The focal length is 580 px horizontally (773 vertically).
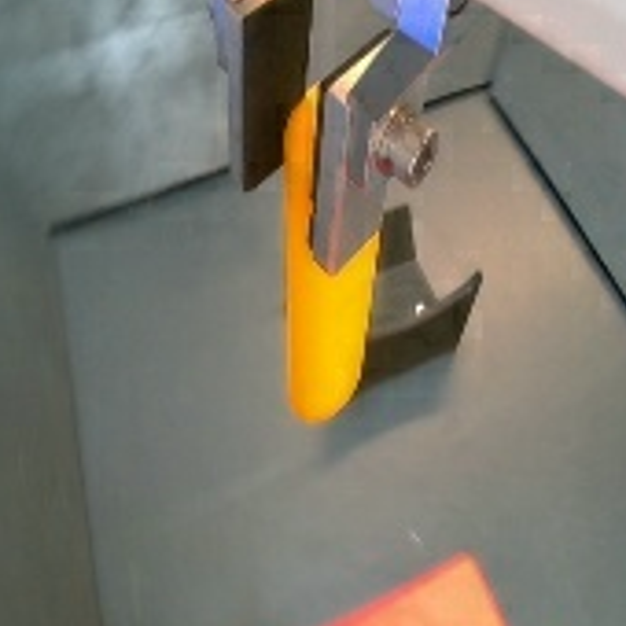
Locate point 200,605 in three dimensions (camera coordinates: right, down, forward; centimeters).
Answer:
(-8.0, 15.6, 40.4)

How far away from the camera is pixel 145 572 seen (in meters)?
0.411

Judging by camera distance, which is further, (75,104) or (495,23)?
(495,23)

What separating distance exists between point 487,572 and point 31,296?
40.3cm

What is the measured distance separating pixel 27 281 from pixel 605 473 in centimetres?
49.3

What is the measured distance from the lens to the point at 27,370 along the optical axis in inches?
17.18

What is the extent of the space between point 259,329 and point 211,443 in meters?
0.093

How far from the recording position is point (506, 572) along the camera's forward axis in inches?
17.07

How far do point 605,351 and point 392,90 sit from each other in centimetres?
49.1

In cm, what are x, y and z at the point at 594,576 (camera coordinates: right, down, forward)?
(20.6, 14.5, 43.8)

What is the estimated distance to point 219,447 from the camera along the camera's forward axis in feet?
1.509

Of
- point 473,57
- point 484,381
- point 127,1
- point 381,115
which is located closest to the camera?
point 381,115

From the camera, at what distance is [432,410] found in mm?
489

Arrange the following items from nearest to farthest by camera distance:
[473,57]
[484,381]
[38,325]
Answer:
1. [38,325]
2. [484,381]
3. [473,57]

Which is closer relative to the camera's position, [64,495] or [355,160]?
[355,160]

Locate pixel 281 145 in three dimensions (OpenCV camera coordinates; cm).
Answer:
(-0.8, -3.3, 15.0)

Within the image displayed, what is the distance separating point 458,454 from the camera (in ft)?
1.551

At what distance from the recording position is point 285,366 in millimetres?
499

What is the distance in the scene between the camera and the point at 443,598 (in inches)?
14.59

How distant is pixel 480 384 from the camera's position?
50.3cm

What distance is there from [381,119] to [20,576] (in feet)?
1.154

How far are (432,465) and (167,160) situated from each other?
0.332 metres

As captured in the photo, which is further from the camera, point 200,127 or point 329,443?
point 200,127
